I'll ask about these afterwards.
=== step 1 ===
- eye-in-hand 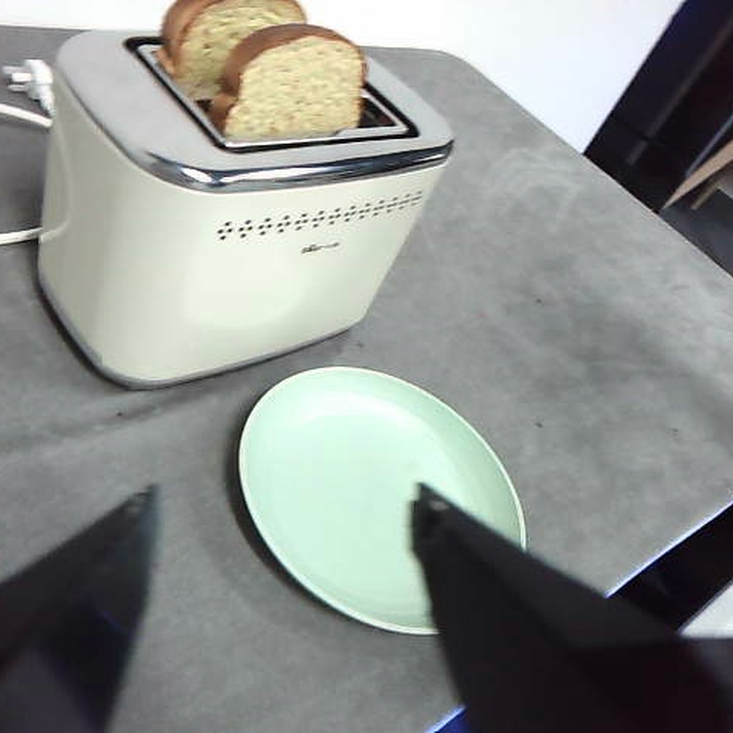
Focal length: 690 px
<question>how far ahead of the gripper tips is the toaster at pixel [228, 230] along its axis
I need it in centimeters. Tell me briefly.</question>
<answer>Roughly 26.8 centimetres ahead of the tips.</answer>
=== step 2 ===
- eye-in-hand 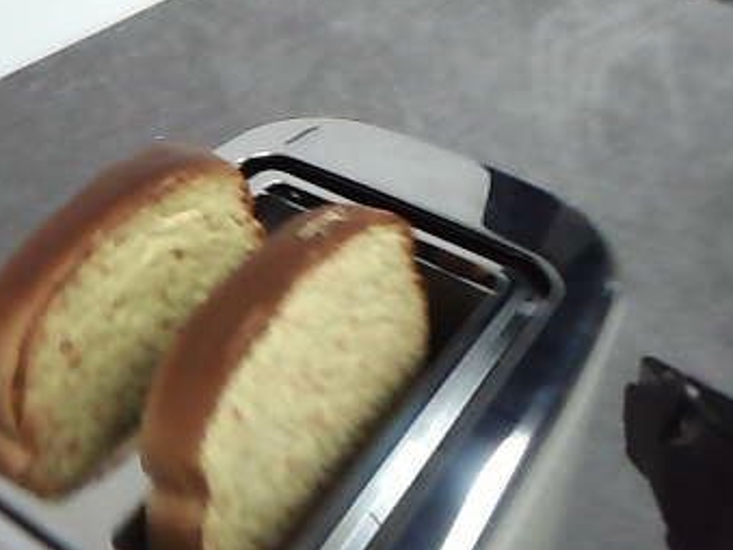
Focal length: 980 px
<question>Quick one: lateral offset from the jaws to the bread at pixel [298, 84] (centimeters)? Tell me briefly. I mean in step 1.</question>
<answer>Best guess: 0.7 centimetres right.</answer>
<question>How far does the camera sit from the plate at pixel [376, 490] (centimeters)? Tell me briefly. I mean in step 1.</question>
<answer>Roughly 47.3 centimetres.</answer>
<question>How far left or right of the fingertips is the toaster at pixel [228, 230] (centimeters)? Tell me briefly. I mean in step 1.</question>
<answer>Best guess: 3.2 centimetres left.</answer>
